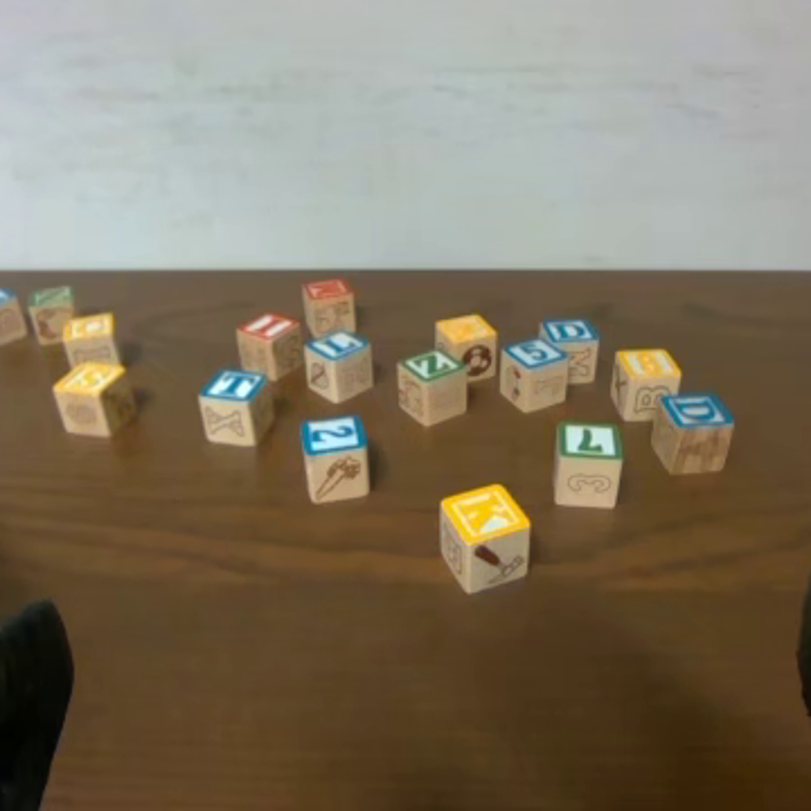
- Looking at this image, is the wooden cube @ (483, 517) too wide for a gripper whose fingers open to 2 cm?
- Yes.
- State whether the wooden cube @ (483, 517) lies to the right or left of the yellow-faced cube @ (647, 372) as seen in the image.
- Left.
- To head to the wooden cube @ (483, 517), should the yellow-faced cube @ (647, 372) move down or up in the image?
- Down.
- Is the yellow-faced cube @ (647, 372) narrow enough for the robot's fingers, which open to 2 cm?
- No.
